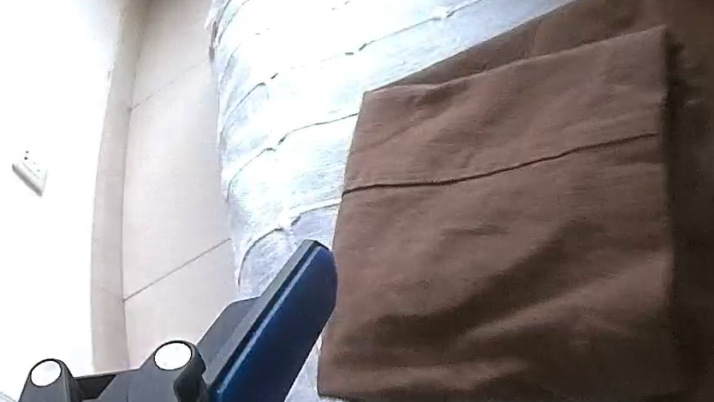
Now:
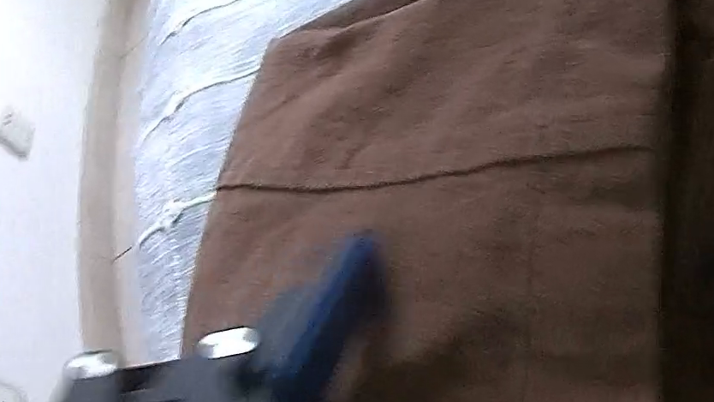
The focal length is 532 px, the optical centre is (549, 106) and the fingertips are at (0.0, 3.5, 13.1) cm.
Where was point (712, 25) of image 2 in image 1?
[686, 80]
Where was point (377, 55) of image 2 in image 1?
[474, 101]
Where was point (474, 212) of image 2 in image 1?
[563, 175]
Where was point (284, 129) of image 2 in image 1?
[402, 149]
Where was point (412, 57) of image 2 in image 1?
[502, 101]
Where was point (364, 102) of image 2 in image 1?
[469, 129]
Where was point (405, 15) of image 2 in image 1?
[490, 76]
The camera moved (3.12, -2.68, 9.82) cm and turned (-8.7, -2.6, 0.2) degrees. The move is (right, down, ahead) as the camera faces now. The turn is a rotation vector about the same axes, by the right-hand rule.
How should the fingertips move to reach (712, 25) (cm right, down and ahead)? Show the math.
Same point in image 1: (686, 80)
Lens distortion: too large to triangulate
Estimated depth ≈ 16.4 cm
Right of the camera ≈ 5.2 cm
Down from the camera ≈ -2.6 cm
Offset = (right, down, depth) - fingertips = (5.2, -2.6, 16.4) - (0.0, 3.5, 13.1) = (5.2, -6.1, 3.3) cm
Between the fingers? no
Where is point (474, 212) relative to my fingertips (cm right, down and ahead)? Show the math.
Same point in image 1: (563, 175)
Lens distortion: small
With the camera's turn undone = (563, 175) rotated by (8.7, 2.6, -0.2) degrees = (587, 94)
Disparity in y = 94 - 212 = -118 px
Pixels from centre = 94 - 106 = -12 px
Depth = (focal length × move down - pixels from centre × move ahead) / disparity = (532 × (-2.68) - (-12) × 9.82) / (-118) = (-1425.76 - (-117.84)) / (-118) = -1307.92 / (-118) = 11.1 cm
Right of the camera = (x - centre x) × depth / focal length = (474 - 549) × 11.1 / 532 = -1.6 cm
Down from the camera = (y - centre y) × depth / focal length = (212 - 106) × 11.1 / 532 = 2.2 cm
Offset = (right, down, depth) - fingertips = (-1.6, 2.2, 11.1) - (0.0, 3.5, 13.1) = (-1.6, -1.3, -2.0) cm
Between the fingers? maybe
